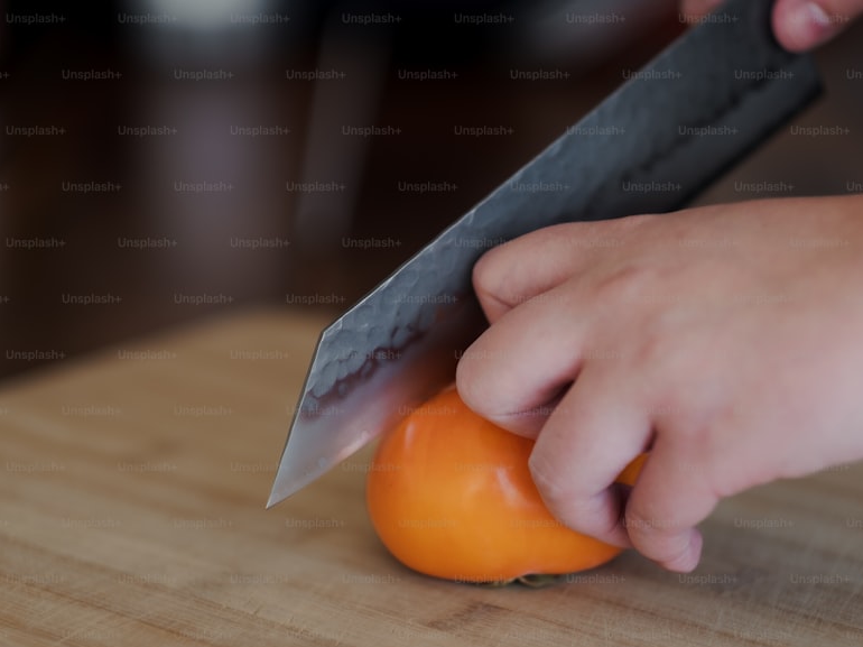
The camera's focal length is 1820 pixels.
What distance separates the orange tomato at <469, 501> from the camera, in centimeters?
around 43.9 centimetres
